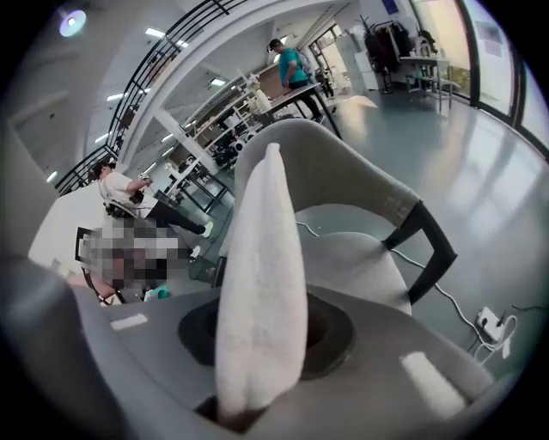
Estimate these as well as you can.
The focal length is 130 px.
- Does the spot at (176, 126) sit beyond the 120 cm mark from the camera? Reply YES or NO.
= YES
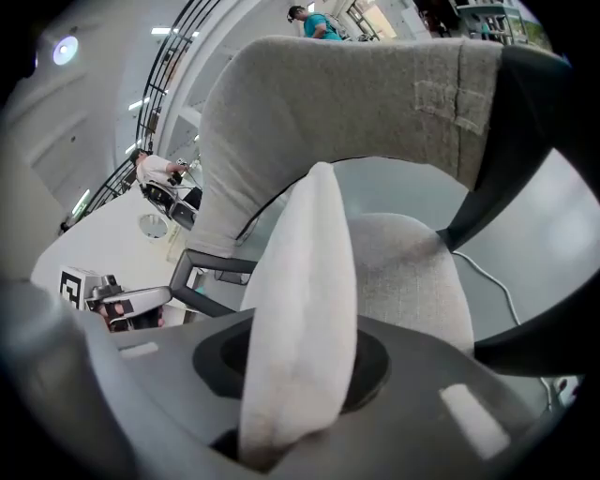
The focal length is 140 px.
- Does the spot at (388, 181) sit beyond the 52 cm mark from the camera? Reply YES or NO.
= YES
